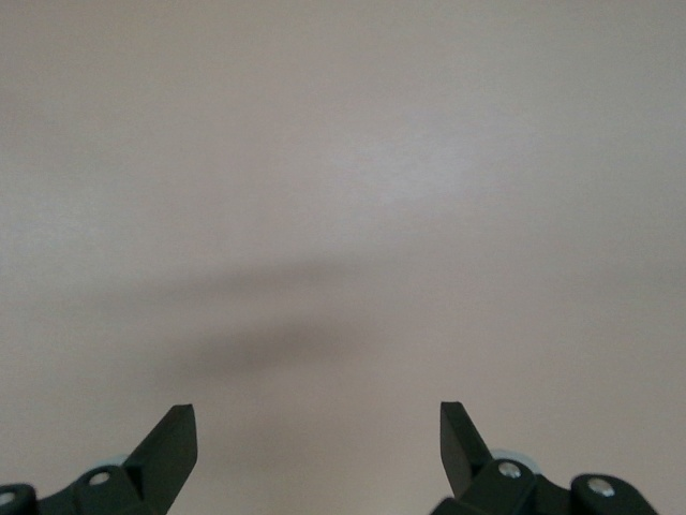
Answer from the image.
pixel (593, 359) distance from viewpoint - 51 cm
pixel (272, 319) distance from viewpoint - 52 cm
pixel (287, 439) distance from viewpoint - 53 cm
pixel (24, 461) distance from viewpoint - 54 cm
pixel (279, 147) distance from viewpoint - 50 cm
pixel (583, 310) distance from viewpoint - 51 cm
